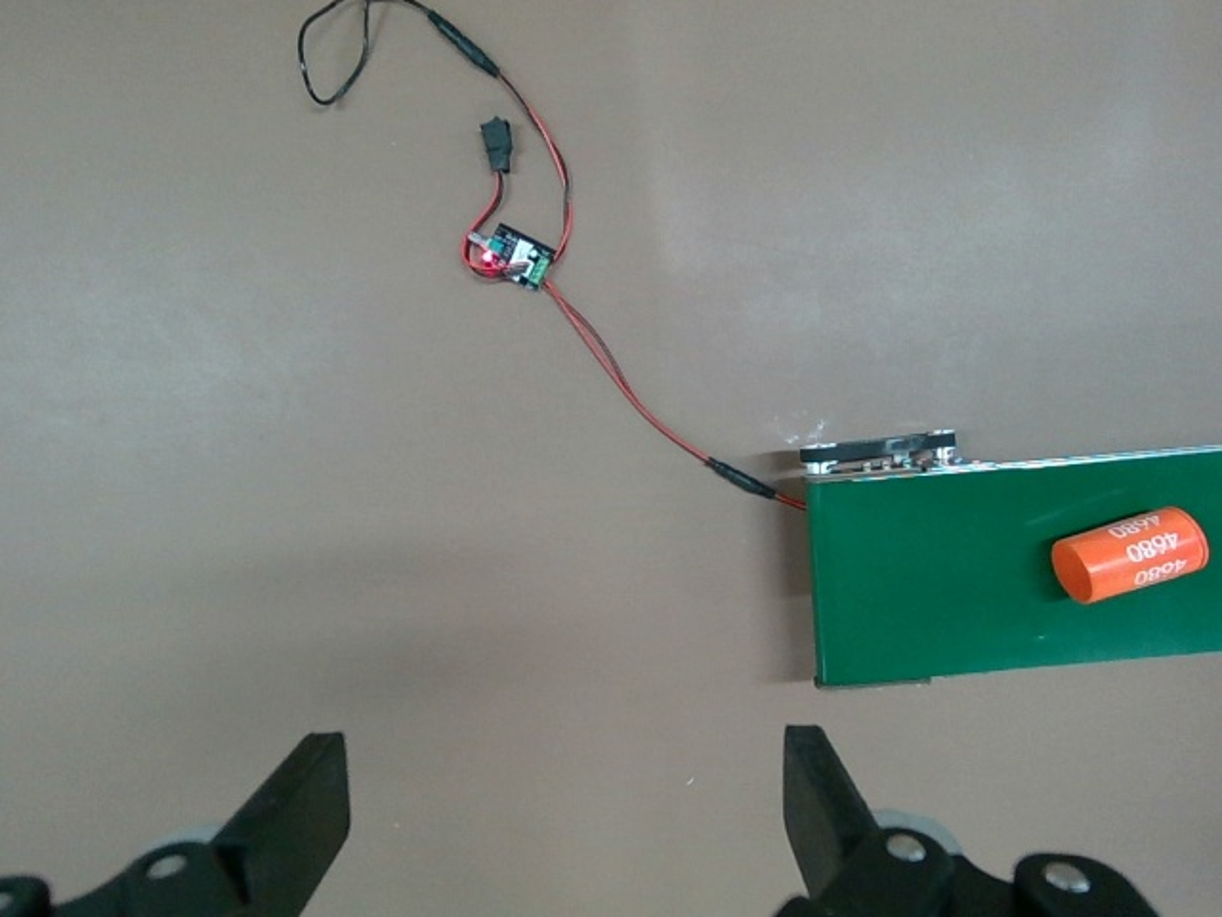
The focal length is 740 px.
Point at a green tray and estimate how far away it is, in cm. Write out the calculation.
Pixel: (936, 583)
Opposite edges: (1010, 463), (1027, 665)
Span in pixels = √((1027 − 1010)² + (665 − 463)²) = 203 px
Real span ≈ 14.6 cm
Distance from the camera = focal length × real span / span in pixels = 740 × 14.6 / 203 = 53.2 cm
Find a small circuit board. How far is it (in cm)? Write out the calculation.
Pixel: (524, 256)
Opposite edges: (487, 242), (547, 272)
Span in pixels = √((547 − 487)² + (272 − 242)²) = 67 px
Real span ≈ 5.1 cm
Distance from the camera = focal length × real span / span in pixels = 740 × 5.1 / 67 = 56.3 cm
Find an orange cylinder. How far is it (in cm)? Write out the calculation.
Pixel: (1159, 545)
Opposite edges: (1120, 520), (1140, 588)
Span in pixels = √((1140 − 1120)² + (588 − 520)²) = 71 px
Real span ≈ 4.7 cm
Distance from the camera = focal length × real span / span in pixels = 740 × 4.7 / 71 = 49.0 cm
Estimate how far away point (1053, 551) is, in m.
0.523
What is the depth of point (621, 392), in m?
0.583
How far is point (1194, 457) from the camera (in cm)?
51.7
